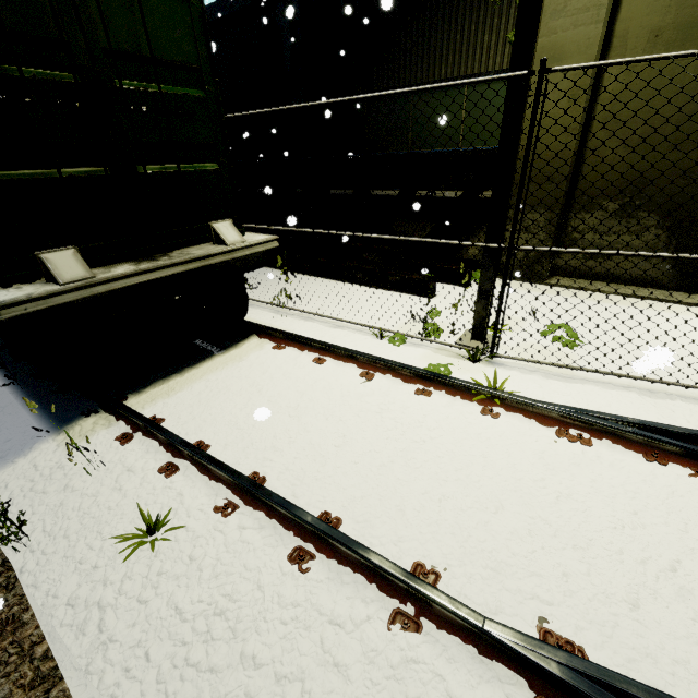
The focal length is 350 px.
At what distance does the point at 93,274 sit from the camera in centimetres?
312

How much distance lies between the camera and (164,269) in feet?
11.6

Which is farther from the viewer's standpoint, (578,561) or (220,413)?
(220,413)

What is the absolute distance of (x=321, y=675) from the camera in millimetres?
1758

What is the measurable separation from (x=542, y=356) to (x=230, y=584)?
4.47 m

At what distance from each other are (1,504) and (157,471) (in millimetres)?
1017

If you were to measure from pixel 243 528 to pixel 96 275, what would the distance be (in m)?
2.61

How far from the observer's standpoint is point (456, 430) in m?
3.27

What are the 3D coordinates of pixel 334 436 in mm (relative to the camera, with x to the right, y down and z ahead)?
(-137, 820, 3258)

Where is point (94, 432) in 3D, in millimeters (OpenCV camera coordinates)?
(-2481, 813, 3400)

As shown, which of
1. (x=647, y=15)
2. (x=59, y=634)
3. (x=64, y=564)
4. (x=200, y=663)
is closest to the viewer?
(x=200, y=663)

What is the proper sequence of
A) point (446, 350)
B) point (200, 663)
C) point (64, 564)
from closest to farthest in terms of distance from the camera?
point (200, 663), point (64, 564), point (446, 350)

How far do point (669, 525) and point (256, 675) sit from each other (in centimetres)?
276

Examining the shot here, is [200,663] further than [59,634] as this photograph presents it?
No

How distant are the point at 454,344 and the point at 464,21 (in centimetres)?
813

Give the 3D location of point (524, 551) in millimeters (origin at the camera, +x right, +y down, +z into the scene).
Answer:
(1127, 1302, 2246)

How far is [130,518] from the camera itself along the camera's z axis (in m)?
2.59

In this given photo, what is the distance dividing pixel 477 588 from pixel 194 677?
5.27ft

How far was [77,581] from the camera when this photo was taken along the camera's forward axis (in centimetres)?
228

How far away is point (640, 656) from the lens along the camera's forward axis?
1761mm

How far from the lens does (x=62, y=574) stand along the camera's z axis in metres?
2.32

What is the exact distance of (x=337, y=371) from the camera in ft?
14.0

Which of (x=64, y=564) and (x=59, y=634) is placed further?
(x=64, y=564)
